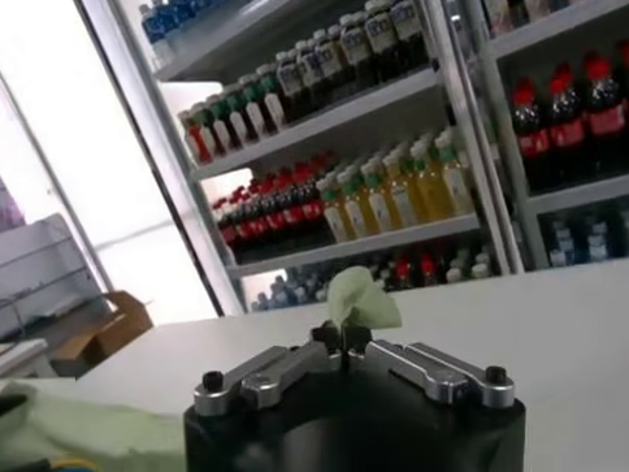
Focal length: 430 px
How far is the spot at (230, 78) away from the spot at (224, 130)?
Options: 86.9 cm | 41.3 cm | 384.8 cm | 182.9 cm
41.3 cm
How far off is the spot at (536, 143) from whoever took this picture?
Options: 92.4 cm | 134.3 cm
92.4 cm
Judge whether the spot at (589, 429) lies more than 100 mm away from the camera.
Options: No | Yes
Yes
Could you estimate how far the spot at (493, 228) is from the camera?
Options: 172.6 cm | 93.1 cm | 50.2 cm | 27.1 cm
93.1 cm
